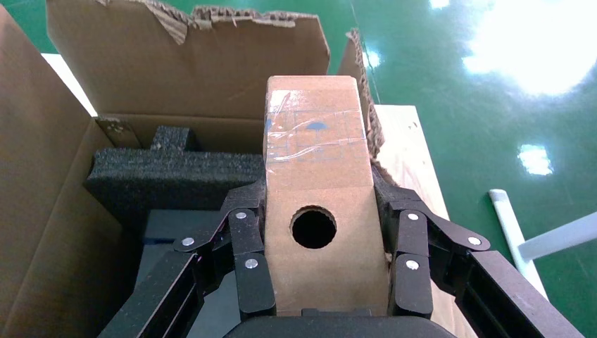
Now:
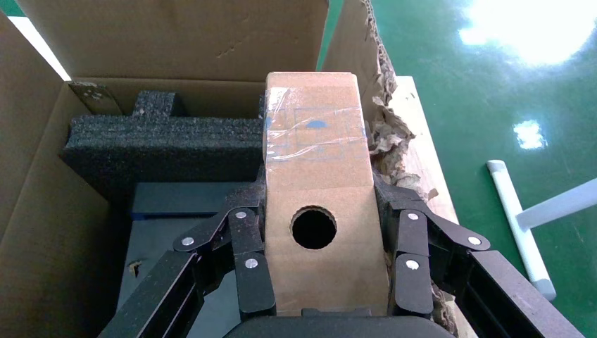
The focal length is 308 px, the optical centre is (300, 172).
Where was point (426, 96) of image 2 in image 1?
[428, 125]
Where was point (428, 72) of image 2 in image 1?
[431, 101]
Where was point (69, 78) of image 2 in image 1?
[96, 114]
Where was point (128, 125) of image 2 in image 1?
[146, 158]
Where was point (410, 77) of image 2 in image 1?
[413, 106]
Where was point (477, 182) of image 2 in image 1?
[479, 210]
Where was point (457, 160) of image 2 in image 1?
[459, 188]
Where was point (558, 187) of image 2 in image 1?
[561, 218]
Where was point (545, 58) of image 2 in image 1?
[545, 90]
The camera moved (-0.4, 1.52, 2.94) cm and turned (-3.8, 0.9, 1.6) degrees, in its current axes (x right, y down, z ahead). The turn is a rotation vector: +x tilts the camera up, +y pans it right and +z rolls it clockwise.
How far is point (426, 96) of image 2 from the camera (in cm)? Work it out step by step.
In image 1: (428, 125)
Lens distortion: small
Without the rotation = (428, 125) rotated by (3.8, -0.9, -1.6) degrees = (422, 101)
Disparity in y = 101 − 96 = 5 px, too small to triangulate
Depth ≈ 148.6 cm
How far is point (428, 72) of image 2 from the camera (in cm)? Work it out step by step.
In image 1: (431, 101)
Lens distortion: small
Without the rotation = (431, 101) rotated by (3.8, -0.9, -1.6) degrees = (425, 76)
Disparity in y = 76 − 72 = 4 px, too small to triangulate
Depth ≈ 155.3 cm
